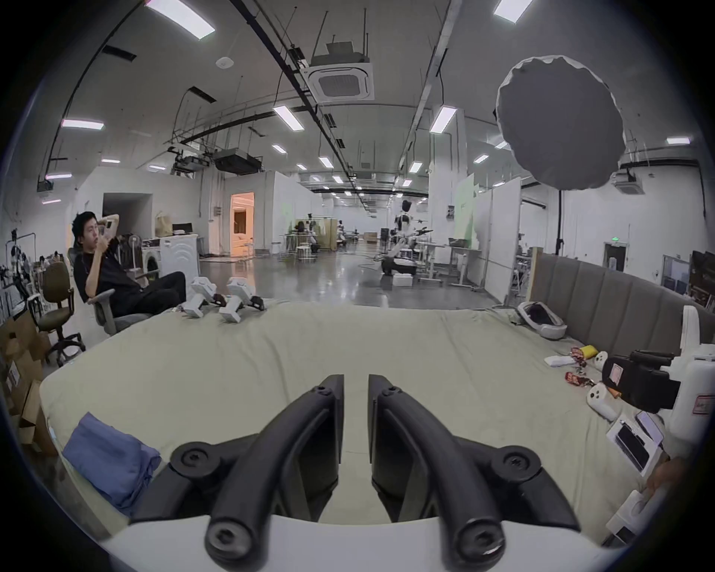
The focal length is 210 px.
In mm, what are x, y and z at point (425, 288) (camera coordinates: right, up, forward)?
(1190, -15, 3554)

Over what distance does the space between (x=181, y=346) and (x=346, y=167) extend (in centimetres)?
790.8

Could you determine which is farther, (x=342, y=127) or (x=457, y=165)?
(x=342, y=127)

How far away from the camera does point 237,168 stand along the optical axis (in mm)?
5499

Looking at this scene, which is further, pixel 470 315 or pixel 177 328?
pixel 470 315

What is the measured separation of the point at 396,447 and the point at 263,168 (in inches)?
323.25

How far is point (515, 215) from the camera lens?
2.15 m

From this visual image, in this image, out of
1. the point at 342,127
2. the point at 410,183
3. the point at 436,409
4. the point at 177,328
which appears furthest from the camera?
the point at 410,183

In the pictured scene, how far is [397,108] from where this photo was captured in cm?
461.1

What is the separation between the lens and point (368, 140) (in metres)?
6.05

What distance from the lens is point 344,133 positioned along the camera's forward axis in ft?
19.18

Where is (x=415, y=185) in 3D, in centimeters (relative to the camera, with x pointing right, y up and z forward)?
(204.9, 358.7, 674.5)

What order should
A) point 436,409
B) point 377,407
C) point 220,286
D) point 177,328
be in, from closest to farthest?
point 377,407
point 436,409
point 177,328
point 220,286

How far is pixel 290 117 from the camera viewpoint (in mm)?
3428

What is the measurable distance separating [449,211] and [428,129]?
9.030ft

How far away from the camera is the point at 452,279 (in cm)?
414.6

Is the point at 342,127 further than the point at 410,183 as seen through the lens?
No

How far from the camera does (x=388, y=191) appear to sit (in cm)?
678.2

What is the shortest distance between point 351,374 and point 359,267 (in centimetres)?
449.8

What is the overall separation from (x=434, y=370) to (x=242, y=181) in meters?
8.01

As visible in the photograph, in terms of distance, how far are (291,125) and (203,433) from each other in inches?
215.52

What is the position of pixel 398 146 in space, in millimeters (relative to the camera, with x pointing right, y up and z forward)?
(1408, 4800, 6106)

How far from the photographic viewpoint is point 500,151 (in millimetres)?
4971
